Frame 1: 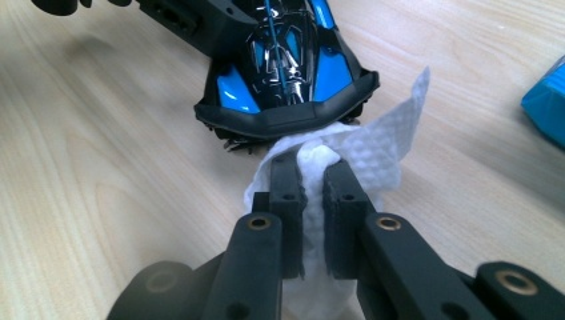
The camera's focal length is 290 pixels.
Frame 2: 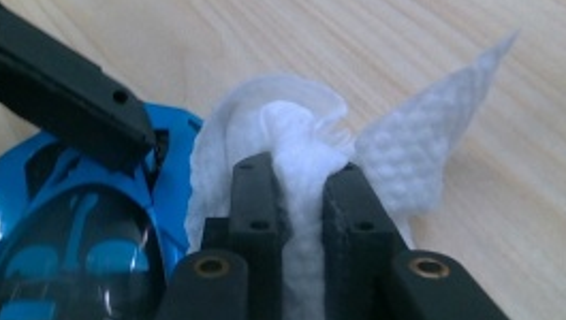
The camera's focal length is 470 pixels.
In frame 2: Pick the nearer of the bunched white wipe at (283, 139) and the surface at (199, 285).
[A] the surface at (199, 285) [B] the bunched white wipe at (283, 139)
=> [A]
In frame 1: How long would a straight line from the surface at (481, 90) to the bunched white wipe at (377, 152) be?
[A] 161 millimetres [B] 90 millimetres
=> [B]
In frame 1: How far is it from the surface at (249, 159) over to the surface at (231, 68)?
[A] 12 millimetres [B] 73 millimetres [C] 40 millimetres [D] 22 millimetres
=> [C]
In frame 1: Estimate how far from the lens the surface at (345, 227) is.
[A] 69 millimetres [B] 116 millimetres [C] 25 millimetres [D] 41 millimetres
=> [A]
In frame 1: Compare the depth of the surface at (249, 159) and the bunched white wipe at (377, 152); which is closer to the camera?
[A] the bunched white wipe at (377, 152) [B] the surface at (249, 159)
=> [A]
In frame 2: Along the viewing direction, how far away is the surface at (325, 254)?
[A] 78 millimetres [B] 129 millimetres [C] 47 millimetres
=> [A]
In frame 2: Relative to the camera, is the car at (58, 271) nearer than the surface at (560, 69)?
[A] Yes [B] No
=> [A]
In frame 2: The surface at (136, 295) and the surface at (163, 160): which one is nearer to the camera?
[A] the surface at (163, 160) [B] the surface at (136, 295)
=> [B]
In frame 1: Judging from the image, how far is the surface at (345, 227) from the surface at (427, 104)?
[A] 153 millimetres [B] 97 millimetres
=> [B]
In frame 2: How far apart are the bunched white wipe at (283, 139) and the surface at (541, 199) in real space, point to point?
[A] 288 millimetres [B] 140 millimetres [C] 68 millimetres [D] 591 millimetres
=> [C]
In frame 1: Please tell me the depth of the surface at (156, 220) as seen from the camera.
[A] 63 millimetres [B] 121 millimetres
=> [B]
